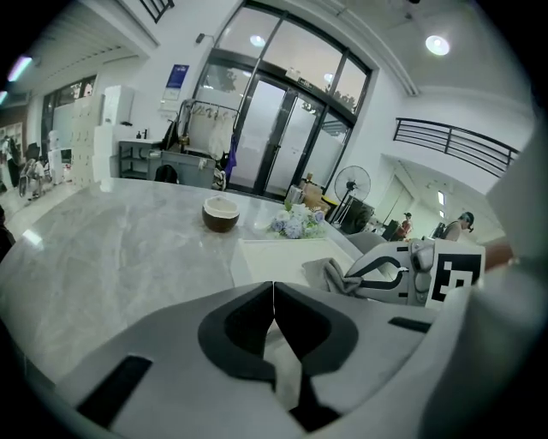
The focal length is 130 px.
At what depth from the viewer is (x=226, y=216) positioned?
0.30 m

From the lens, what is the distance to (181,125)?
5.292ft

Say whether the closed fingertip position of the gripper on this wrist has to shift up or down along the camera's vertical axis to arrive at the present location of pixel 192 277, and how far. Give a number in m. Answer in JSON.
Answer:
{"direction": "down", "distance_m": 0.050}

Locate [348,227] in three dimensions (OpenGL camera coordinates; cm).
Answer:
(184.1, -21.8, -283.3)

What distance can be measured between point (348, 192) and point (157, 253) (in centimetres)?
289.9

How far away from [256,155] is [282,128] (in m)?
0.80

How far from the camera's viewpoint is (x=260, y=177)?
2.79 meters

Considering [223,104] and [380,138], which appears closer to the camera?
[223,104]

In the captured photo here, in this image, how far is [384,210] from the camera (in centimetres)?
389.9

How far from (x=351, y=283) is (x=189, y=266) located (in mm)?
280

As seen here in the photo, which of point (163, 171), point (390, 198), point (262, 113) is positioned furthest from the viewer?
point (390, 198)

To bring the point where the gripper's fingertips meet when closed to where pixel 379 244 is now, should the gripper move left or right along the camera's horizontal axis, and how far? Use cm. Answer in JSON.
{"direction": "right", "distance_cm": 15.6}

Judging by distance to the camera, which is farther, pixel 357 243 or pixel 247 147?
pixel 247 147

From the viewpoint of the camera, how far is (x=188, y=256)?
22.7 centimetres

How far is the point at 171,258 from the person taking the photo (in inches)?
8.13

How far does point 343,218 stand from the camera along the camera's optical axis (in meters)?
2.92

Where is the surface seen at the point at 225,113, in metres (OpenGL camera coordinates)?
(-0.777, 1.757, -1.742)

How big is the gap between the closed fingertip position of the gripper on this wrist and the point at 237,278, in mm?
129

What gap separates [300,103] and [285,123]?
58.1 centimetres

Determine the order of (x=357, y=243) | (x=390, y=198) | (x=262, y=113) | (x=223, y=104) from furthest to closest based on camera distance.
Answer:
(x=390, y=198), (x=262, y=113), (x=223, y=104), (x=357, y=243)

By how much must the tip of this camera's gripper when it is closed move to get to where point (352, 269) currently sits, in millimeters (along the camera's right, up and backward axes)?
(123, -30, -74)

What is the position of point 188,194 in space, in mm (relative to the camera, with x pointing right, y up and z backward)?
(-322, 94, -445)

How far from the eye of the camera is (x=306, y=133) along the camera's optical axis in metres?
2.50

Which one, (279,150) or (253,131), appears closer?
(253,131)

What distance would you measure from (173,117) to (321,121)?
289.0cm

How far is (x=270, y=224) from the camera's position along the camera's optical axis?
41.5 cm

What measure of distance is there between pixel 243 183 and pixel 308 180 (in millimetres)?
1410
